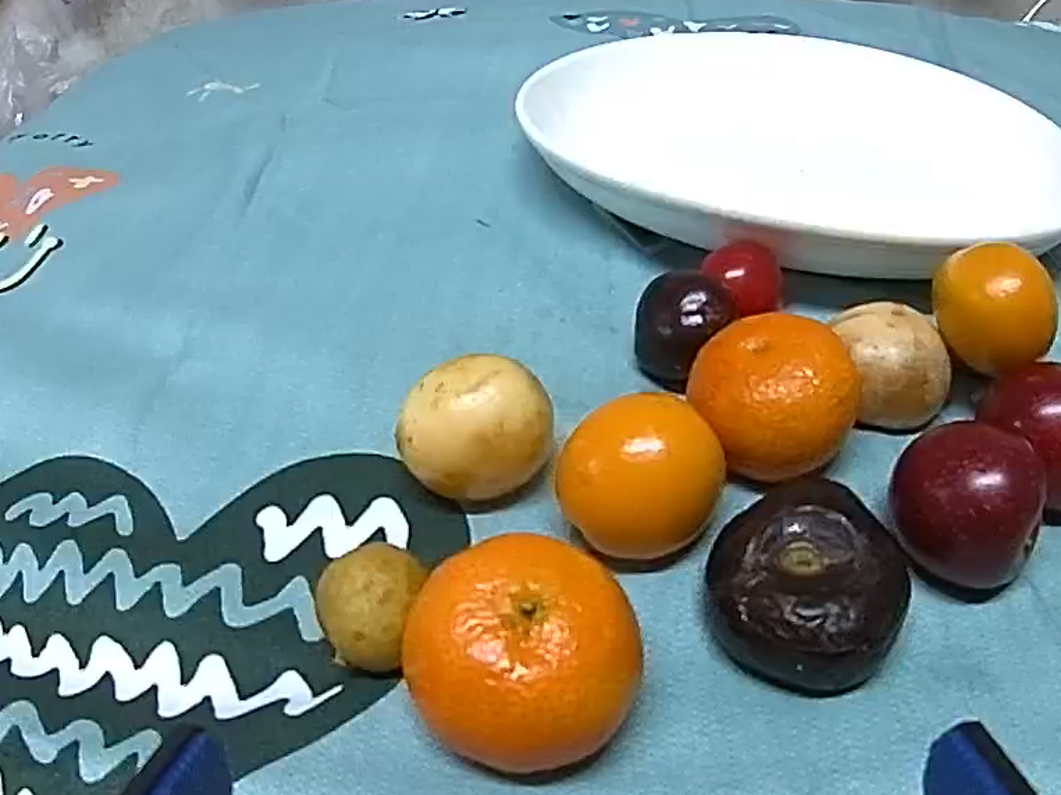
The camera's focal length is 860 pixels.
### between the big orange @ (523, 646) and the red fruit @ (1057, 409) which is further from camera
the red fruit

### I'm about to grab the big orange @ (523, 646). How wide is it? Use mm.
43 mm

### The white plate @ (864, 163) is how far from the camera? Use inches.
14.1 in

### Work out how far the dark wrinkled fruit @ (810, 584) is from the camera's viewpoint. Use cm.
17.2 cm

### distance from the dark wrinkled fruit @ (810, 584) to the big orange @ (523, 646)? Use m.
0.063 m

